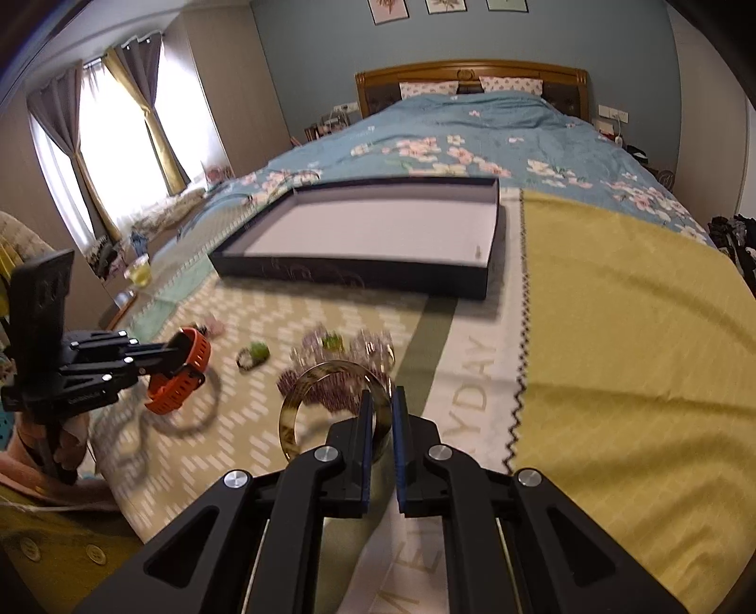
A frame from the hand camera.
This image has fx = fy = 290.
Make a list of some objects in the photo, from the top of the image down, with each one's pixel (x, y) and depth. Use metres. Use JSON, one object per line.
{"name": "white polka dot pillow", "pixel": [408, 89], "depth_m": 1.590}
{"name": "blue floral bedsheet", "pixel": [517, 138], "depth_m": 0.866}

